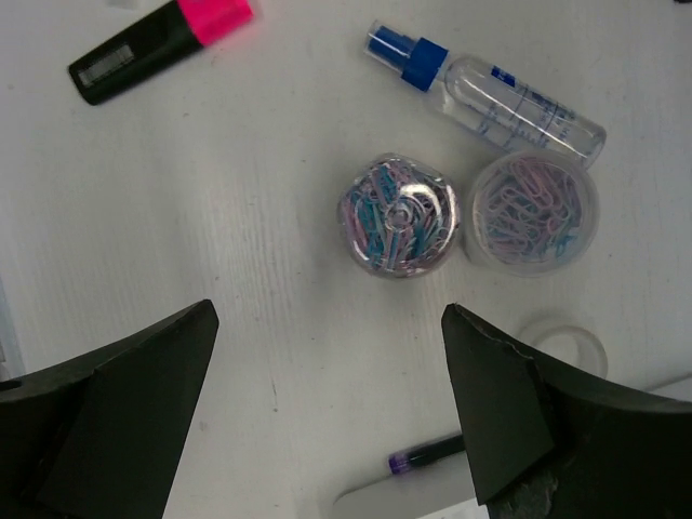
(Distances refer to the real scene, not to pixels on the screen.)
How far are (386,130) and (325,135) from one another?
34 mm

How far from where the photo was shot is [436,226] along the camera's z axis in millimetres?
195

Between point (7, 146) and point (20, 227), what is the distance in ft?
0.155

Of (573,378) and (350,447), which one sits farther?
(350,447)

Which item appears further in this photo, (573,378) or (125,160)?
(125,160)

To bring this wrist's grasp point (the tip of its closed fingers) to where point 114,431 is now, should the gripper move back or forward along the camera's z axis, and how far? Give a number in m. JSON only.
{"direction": "back", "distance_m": 0.063}

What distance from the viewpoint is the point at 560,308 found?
250 millimetres

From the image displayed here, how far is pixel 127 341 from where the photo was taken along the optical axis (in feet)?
0.347

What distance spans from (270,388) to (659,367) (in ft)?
0.777

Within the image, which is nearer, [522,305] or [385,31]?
[385,31]

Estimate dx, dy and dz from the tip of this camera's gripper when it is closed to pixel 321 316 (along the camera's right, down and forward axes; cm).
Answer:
(-0.9, 1.4, 10.5)

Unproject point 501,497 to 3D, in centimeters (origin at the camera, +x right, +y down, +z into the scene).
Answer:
(3.5, 5.3, 9.5)

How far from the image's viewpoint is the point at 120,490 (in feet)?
0.293

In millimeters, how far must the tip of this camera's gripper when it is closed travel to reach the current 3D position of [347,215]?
67

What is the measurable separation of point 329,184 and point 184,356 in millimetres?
146

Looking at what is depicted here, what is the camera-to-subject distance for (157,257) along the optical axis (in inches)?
9.91

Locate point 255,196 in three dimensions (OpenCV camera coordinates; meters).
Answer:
(-0.052, -0.040, 0.245)

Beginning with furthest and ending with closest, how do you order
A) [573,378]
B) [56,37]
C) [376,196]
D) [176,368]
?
[56,37]
[376,196]
[176,368]
[573,378]

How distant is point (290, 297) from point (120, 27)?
179mm

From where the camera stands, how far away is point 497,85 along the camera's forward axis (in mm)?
205

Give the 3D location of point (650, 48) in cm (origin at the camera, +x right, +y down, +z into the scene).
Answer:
(16.5, -11.8, 22.7)

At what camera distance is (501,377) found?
95 millimetres

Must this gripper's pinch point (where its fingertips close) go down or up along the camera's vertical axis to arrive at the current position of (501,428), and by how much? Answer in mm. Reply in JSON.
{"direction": "down", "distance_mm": 20}

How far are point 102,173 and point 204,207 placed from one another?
0.207 ft

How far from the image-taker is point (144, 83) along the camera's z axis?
23.7cm

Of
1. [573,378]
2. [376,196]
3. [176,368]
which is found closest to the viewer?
[573,378]

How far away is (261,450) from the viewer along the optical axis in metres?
0.269
